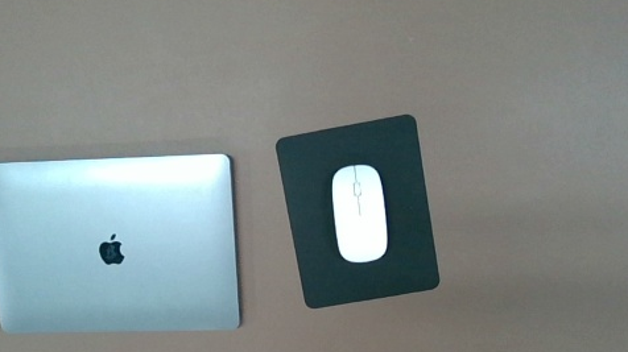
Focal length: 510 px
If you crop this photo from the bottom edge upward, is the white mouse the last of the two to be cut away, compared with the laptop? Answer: Yes.
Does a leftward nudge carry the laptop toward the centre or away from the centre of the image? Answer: Away from the centre.
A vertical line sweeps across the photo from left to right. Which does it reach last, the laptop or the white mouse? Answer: The white mouse.
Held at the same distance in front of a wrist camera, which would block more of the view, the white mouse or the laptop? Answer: The laptop.
